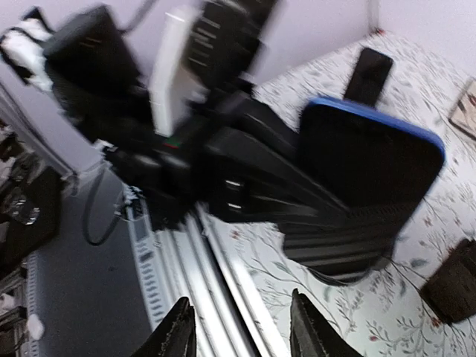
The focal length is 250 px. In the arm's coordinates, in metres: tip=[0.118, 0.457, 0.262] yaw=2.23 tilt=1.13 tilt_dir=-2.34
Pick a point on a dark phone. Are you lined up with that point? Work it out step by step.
Dark phone: at (374, 65)
Where the gripper would land, going straight down: (297, 331)
Gap right in the picture ≈ 0.199 m
Gap up in the picture ≈ 0.338 m
Picture right, in the arm's axes = (cos(yaw), sin(yaw)) = (cos(2.23), sin(2.23)) = (-0.612, 0.790)
Picture up, in the arm's axes = (-sin(yaw), cos(yaw)) = (-0.790, -0.612)
Move = gap right × picture right + gap up × picture up = 0.199 × (-0.612, 0.790) + 0.338 × (-0.790, -0.612) = (-0.389, -0.050) m
Goal = tip + move = (0.118, 0.457) + (-0.389, -0.050) = (-0.271, 0.407) m
Length of the move = √((-0.389)² + (-0.050)²) = 0.392 m
Lined up (within 0.02 m)? 0.392 ≥ 0.02, so no
